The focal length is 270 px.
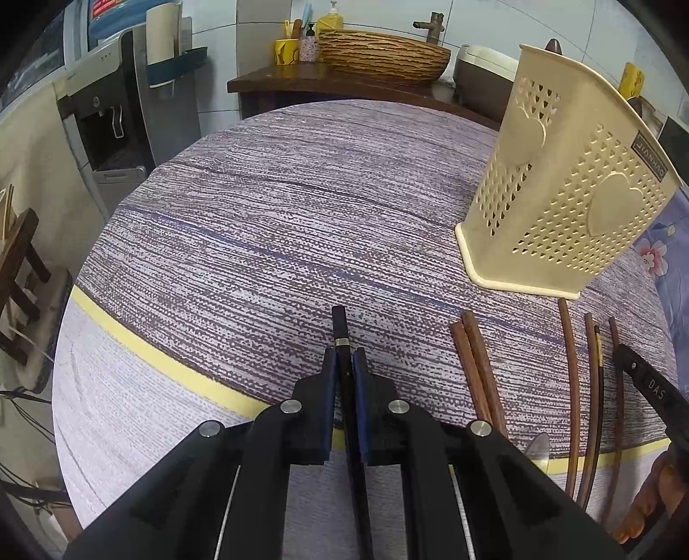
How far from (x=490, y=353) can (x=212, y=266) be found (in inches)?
7.23

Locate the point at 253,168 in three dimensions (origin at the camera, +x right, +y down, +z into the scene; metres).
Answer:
(-0.087, -0.115, 0.221)

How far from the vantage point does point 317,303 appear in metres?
0.148

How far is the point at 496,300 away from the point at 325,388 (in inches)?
5.48

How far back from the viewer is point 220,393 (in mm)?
114

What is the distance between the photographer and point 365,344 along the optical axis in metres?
0.138

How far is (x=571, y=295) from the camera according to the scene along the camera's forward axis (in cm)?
16.9

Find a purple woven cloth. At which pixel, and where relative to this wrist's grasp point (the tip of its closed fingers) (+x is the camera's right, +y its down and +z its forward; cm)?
[301,207], offset (-3.3, -9.7, 6.1)

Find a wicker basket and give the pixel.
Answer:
(383,52)

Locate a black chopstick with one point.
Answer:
[339, 323]

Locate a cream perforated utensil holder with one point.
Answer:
[569,194]

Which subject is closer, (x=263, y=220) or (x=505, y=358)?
(x=505, y=358)

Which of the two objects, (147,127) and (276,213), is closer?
(276,213)

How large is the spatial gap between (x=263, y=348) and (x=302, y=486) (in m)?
0.073

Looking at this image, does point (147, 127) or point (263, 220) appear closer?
point (263, 220)

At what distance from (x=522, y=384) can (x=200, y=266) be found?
0.220 metres

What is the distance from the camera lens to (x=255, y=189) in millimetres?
201

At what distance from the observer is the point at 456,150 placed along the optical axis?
11.44 inches

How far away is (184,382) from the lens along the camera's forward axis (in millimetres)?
114

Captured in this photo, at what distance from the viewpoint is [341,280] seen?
0.160 m

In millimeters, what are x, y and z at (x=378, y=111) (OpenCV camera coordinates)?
(52, -280, 346)
